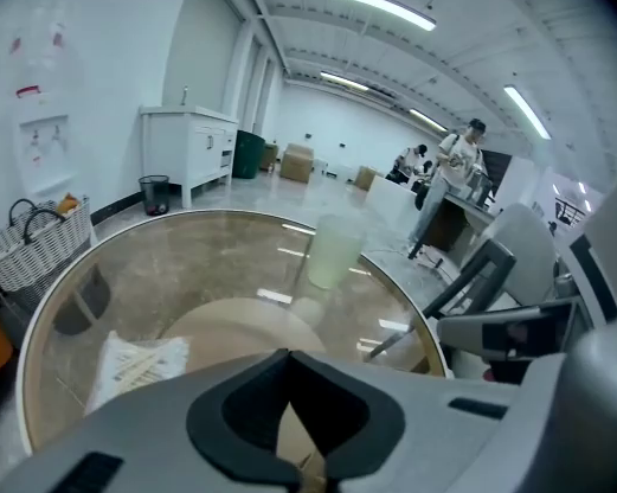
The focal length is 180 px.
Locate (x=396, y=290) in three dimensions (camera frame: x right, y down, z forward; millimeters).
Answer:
(185, 90, 352)

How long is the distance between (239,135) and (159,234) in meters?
2.342

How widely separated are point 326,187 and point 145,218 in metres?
3.214

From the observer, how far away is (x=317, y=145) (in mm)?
5342

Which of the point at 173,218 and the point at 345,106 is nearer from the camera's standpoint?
the point at 173,218

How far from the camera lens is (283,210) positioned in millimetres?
1817

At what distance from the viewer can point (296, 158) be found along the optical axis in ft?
10.515

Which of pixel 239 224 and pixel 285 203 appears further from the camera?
pixel 285 203

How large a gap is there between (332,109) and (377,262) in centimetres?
540.1

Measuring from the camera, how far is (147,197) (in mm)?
998

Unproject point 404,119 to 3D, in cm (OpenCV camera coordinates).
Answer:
(296.3, -388.5, 463.8)

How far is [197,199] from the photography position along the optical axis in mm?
1495

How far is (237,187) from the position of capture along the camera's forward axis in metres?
2.092

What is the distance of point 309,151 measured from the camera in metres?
3.573

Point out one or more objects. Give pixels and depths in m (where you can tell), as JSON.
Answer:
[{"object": "packet", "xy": [137, 362]}, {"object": "cup", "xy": [332, 253], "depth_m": 0.244}]

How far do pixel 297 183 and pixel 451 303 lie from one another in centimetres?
292.4

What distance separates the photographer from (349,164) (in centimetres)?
559.8

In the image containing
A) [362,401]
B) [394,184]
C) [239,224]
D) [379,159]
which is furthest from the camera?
[379,159]
